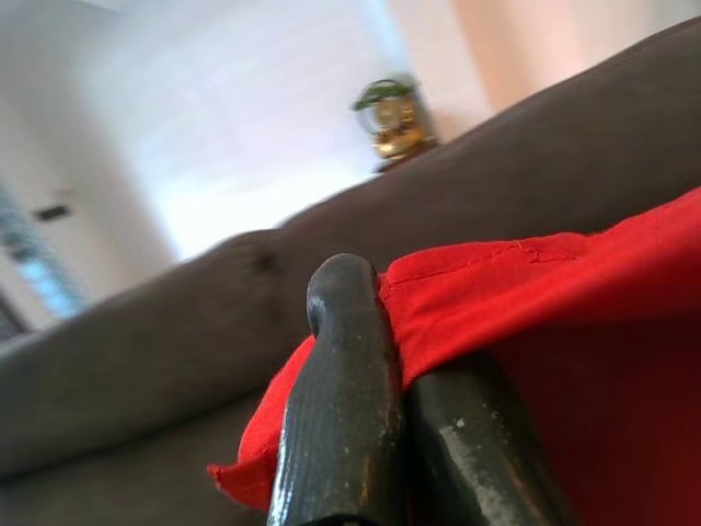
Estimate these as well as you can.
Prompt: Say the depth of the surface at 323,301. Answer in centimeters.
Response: The depth is 7.1 centimeters.

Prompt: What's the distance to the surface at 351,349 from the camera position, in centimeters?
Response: I'd estimate 5.9 centimeters.

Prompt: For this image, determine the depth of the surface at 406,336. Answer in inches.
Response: Maybe 2.5 inches.

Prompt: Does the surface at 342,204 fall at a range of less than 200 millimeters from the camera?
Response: Nope

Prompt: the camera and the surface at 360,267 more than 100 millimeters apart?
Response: Nope

